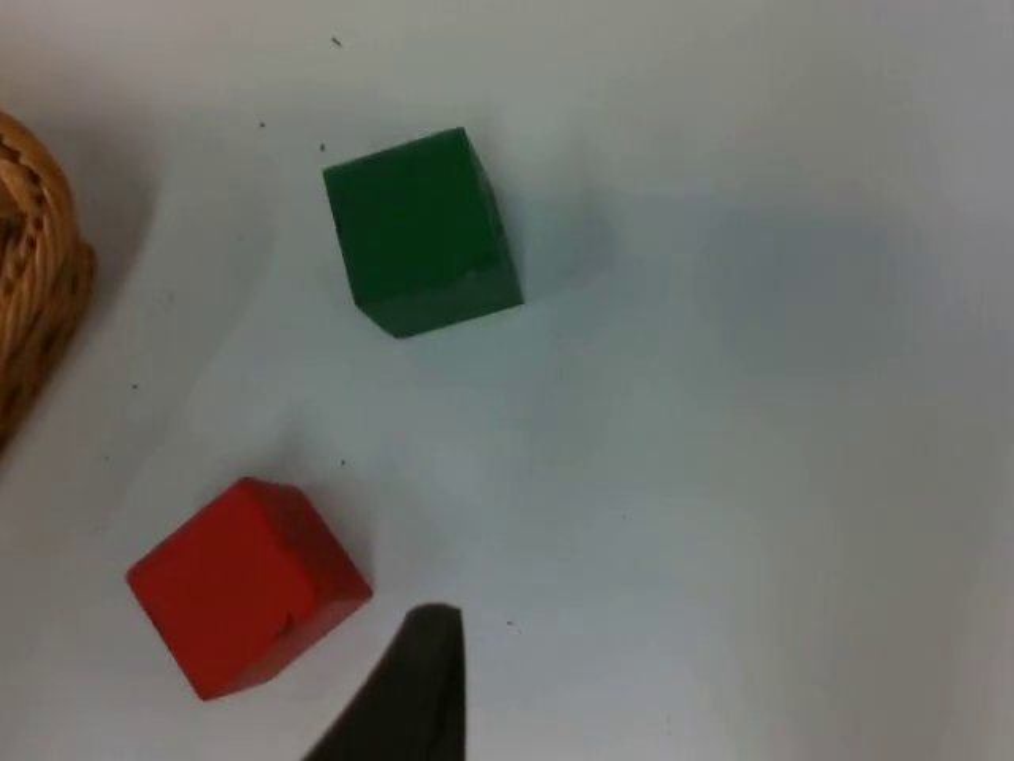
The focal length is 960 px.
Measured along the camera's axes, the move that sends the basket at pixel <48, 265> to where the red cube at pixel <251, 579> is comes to 6.9 cm right, 9.9 cm down and 1.5 cm back.
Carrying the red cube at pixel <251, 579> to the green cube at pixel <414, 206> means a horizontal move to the right in the frame.
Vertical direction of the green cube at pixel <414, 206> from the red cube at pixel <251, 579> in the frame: up
